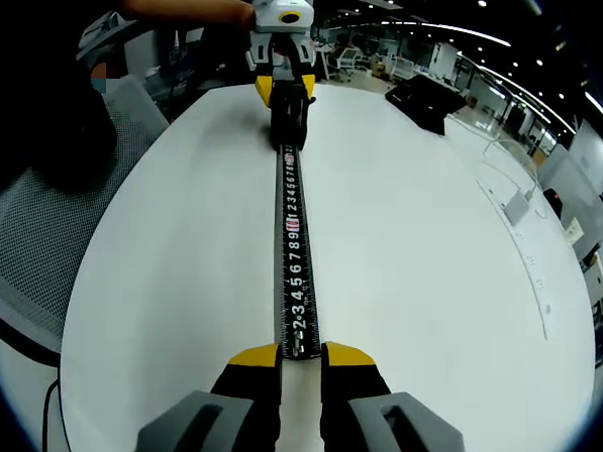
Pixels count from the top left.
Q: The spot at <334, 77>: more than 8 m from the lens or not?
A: No.
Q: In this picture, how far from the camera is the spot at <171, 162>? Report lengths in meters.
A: About 0.245 m.
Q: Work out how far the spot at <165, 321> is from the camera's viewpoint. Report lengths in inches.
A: About 4.9 in.
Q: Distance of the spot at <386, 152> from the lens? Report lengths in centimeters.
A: About 29.1 cm.
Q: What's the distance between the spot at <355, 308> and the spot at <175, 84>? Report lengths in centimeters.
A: About 134.9 cm.
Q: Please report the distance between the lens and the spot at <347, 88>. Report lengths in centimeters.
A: About 54.4 cm.
